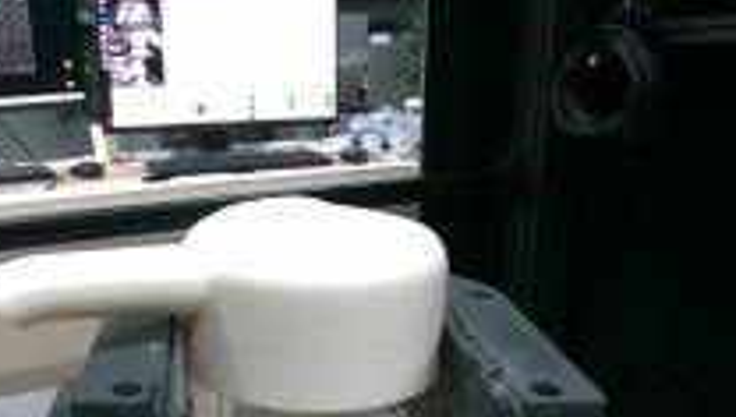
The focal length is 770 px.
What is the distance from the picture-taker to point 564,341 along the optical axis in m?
1.57

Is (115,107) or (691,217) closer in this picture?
(691,217)

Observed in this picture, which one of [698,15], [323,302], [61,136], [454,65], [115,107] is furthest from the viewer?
[61,136]

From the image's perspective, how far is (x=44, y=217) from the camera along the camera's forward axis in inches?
41.62

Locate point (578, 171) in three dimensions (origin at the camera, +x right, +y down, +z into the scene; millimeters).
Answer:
(373, -63, 1488)

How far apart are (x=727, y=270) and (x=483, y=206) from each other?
0.42m

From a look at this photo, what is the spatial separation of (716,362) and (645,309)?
14.4 cm

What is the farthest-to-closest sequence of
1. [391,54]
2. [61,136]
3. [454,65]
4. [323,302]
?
[391,54]
[61,136]
[454,65]
[323,302]

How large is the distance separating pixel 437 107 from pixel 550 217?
0.29 metres

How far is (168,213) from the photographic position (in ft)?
3.73

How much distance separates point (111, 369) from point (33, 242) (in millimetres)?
1057

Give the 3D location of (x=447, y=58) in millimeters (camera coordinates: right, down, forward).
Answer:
(133, -263, 1428)

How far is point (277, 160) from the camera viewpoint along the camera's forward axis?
1949 millimetres

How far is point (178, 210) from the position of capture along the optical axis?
45.10 inches

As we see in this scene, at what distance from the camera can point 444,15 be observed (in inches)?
55.39

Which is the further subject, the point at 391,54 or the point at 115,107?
the point at 391,54

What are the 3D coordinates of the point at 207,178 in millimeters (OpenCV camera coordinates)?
(-360, -67, 1694)

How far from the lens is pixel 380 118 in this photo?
2.19m

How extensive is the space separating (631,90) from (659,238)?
26.5cm

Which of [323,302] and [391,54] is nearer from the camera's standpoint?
[323,302]

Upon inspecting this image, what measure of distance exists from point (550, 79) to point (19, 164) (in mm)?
1294

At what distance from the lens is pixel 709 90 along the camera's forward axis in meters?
1.28

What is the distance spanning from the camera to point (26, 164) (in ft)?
6.17
